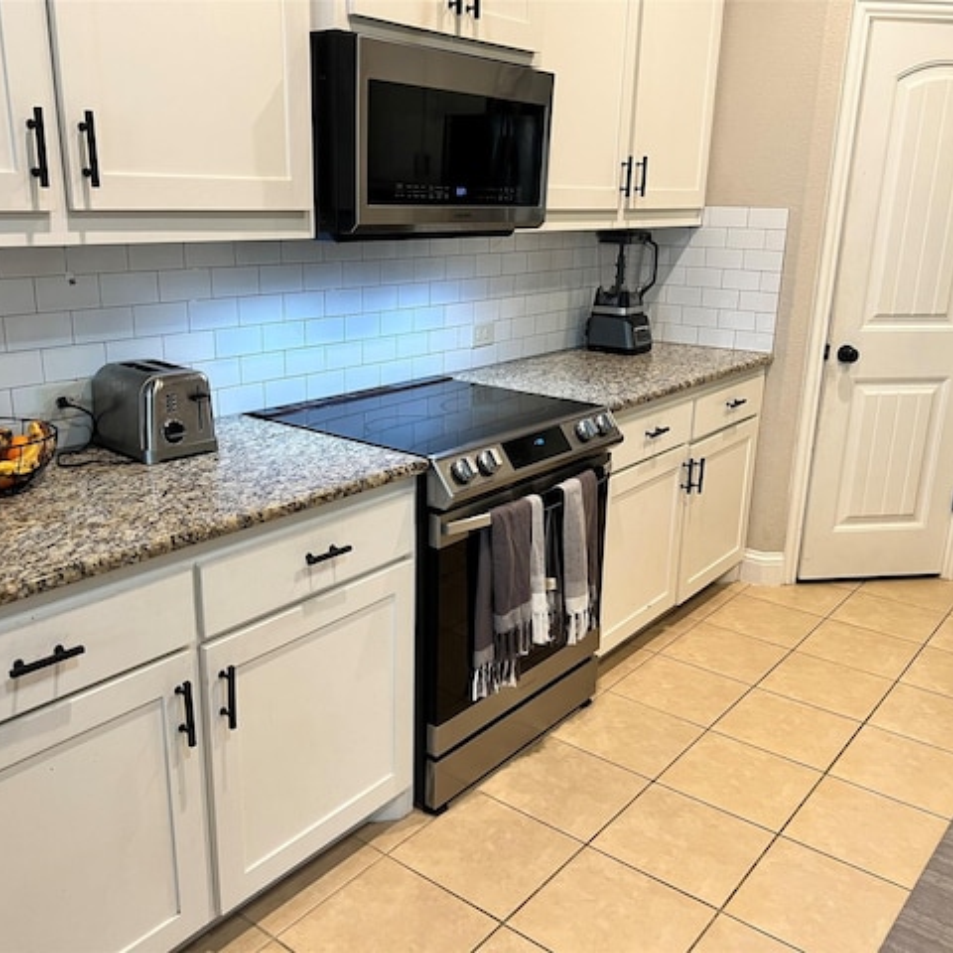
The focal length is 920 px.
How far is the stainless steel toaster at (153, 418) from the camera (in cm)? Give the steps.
Opposite edges: (90, 411), (213, 411)
Physical span ~ 26.0 cm
Apparent span = 213 - 90 = 123 px
Depth = focal length * physical span / apparent span = 920 * 26.0 / 123 = 194.5 cm
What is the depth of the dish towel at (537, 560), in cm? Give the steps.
Opposite edges: (533, 495), (541, 646)
Physical span ~ 37.6 cm
Apparent span = sqrt((541 - 533)**2 + (646 - 495)**2) = 151 px
Depth = focal length * physical span / apparent span = 920 * 37.6 / 151 = 229.1 cm
